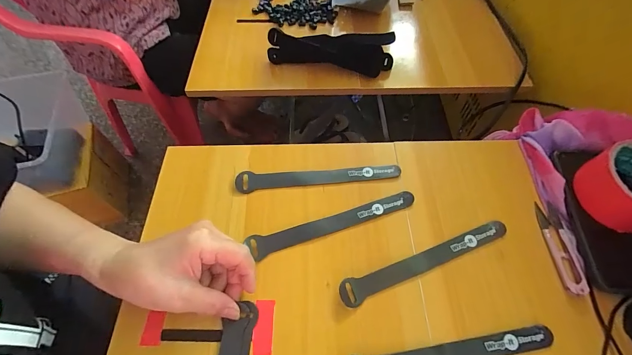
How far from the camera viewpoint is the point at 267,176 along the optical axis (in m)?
0.374

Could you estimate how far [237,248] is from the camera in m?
0.277

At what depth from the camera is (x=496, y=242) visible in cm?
33.0

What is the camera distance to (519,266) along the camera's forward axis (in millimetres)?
317

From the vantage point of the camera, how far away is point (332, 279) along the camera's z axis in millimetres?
311

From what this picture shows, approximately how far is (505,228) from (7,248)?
50.3cm

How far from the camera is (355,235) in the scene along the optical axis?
0.336m

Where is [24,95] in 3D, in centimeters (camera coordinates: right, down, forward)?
(-75.8, -21.4, 79.8)

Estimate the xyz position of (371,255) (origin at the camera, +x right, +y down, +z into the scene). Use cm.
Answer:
(5.8, 8.2, 32.2)

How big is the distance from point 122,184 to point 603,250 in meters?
1.152

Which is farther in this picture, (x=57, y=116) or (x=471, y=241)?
(x=57, y=116)

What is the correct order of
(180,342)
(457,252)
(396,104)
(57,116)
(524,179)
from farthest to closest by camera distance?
(396,104) → (57,116) → (524,179) → (457,252) → (180,342)

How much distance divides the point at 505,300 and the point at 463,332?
5.6cm

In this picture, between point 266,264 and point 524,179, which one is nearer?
point 266,264

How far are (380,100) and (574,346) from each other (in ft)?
3.180

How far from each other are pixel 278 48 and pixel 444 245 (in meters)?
0.421

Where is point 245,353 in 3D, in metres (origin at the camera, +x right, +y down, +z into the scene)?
(-0.063, 0.160, 0.278)

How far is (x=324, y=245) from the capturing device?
33.0cm

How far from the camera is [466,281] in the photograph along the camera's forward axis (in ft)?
1.021

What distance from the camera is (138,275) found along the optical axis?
0.807ft

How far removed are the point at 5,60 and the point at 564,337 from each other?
86.59 inches

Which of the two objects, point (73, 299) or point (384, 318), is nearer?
point (384, 318)

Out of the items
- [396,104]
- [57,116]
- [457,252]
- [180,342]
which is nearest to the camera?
[180,342]
